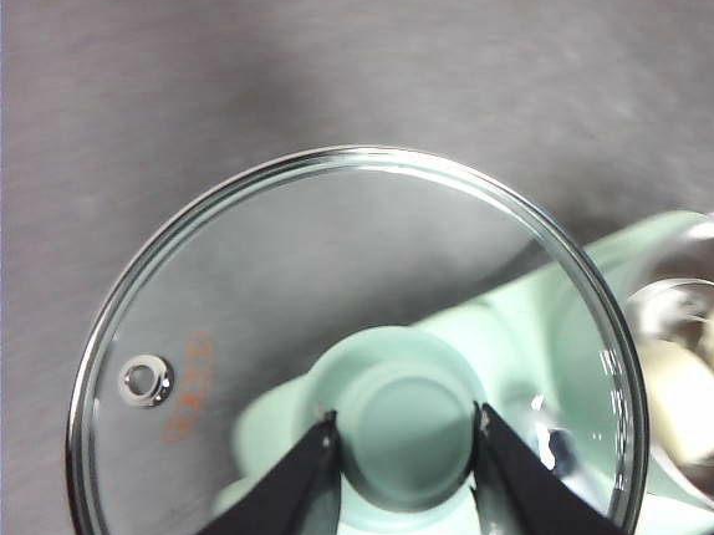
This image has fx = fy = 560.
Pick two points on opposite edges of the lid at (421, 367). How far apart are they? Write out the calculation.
Physical size ~ 15.1 cm
Endpoints: (81, 367), (637, 367)
Apparent size = 637 - 81 = 556 px
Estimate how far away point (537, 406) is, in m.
0.308
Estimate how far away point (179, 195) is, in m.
0.398
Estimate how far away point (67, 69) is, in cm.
40.5
